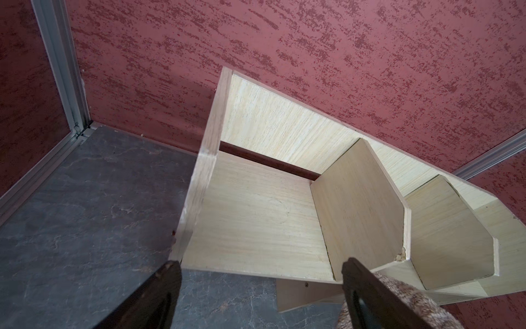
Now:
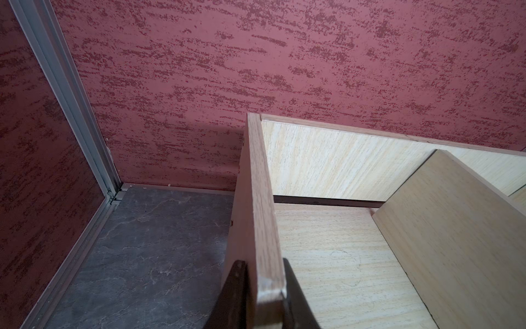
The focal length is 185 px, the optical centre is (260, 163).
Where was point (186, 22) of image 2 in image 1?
out of view
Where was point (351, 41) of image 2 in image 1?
[333, 43]
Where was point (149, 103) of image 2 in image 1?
[136, 46]
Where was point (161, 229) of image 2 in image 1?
[127, 172]
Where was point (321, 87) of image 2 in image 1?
[302, 78]
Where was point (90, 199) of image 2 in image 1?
[54, 128]
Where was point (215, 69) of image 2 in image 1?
[209, 31]
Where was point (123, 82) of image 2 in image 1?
[111, 15]
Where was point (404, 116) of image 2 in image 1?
[364, 123]
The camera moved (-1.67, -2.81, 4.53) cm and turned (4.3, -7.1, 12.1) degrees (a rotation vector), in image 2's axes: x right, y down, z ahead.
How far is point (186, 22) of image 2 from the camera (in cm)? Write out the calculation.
Match in image 1: out of view, so can't triangulate
Depth ≈ 31.0 cm
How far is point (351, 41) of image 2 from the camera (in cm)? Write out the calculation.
Match in image 1: (333, 43)
Lens distortion: small, but non-square pixels can throw off triangulation
Depth ≈ 34.3 cm
